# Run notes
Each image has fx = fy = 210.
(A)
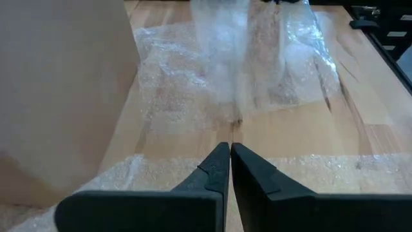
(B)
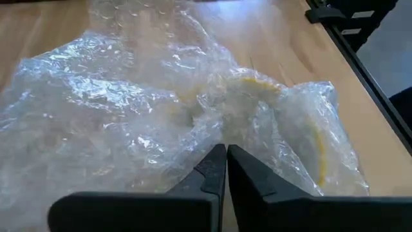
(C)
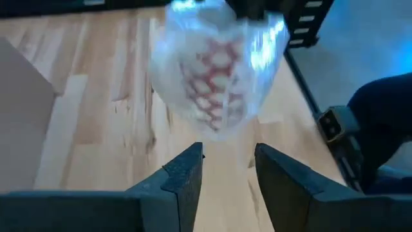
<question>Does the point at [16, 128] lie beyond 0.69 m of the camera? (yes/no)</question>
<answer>no</answer>
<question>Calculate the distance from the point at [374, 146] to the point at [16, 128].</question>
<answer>Close to 0.888 m.</answer>
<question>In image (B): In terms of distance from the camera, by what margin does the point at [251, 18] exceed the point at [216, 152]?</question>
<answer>Depth difference is 0.222 m.</answer>
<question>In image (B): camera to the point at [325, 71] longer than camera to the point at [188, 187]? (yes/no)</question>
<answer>yes</answer>
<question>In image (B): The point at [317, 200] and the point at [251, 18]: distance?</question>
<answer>I get 0.328 m.</answer>
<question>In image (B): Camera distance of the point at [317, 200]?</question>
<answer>Somewhere near 0.035 m.</answer>
